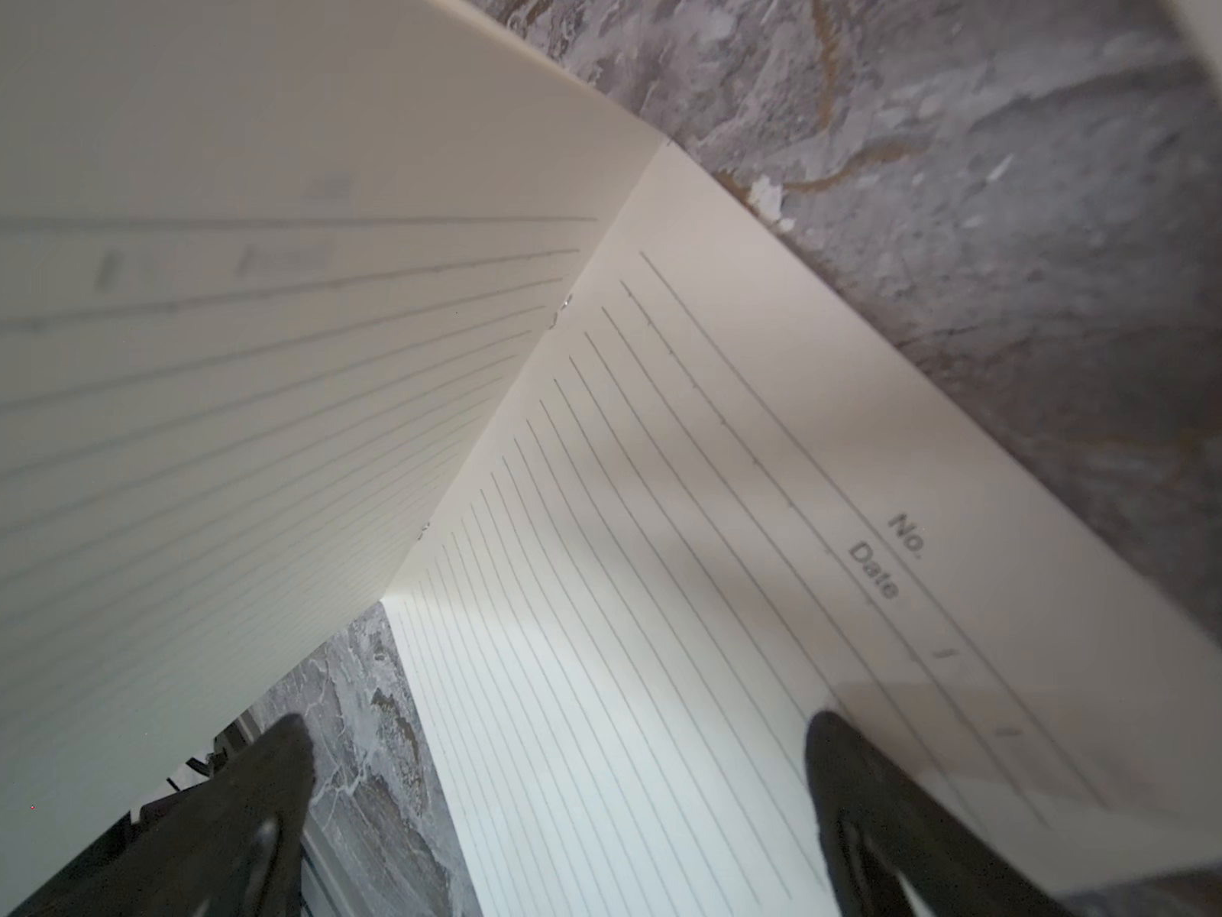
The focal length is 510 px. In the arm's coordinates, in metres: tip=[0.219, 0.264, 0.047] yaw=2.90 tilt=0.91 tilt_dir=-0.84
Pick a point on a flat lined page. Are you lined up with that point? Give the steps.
Flat lined page: at (653, 556)
Where the gripper would land if it went straight down: (683, 684)
Error right in the picture ≈ -0.009 m
Error up in the picture ≈ 0.027 m
Picture right, in the arm's axes = (cos(yaw), sin(yaw)) = (cos(2.90), sin(2.90)) = (-0.971, 0.239)
Picture up, in the arm's axes = (-sin(yaw), cos(yaw)) = (-0.239, -0.971)
Move = error right × picture right + error up × picture up = -0.009 × (-0.971, 0.239) + 0.027 × (-0.239, -0.971) = (0.002, -0.028) m
Goal = tip + move = (0.219, 0.264) + (0.002, -0.028) = (0.221, 0.236) m
Distance to move = √(0.002² + (-0.028)²) = 0.028 m
Lined up (within 0.02 m)? 0.028 ≥ 0.02, so no
